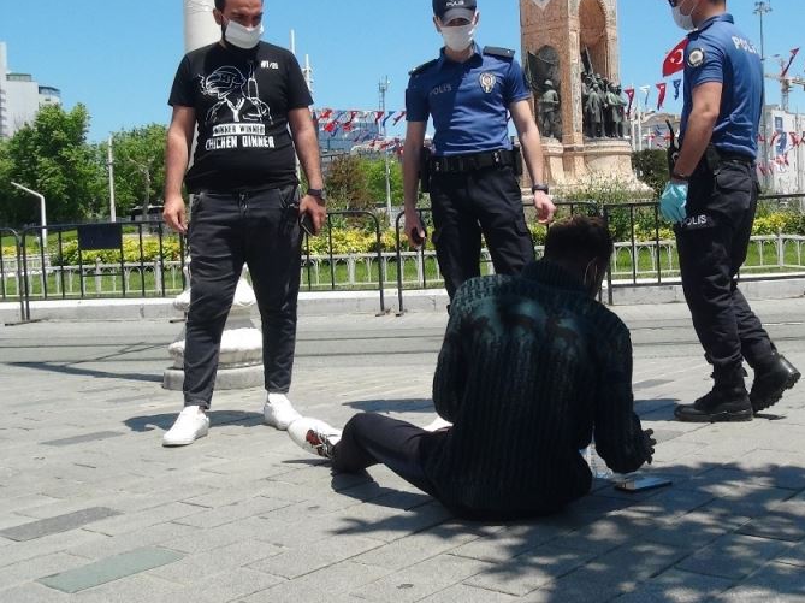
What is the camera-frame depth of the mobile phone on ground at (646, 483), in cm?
345.9
